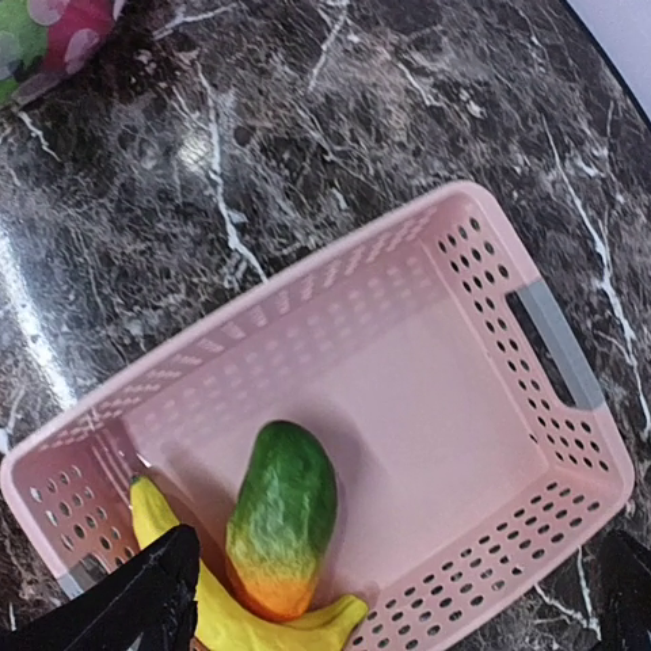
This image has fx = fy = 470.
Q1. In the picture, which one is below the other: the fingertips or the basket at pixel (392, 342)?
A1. The fingertips.

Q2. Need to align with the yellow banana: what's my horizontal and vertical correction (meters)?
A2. left: 0.089; down: 0.139

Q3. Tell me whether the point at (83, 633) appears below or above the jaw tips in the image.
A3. Below.

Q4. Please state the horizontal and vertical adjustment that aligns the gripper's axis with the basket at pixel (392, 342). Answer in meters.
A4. left: 0.004; down: 0.049

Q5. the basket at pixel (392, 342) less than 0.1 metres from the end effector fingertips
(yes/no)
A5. No.

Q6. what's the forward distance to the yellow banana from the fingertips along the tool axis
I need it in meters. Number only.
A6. 0.047

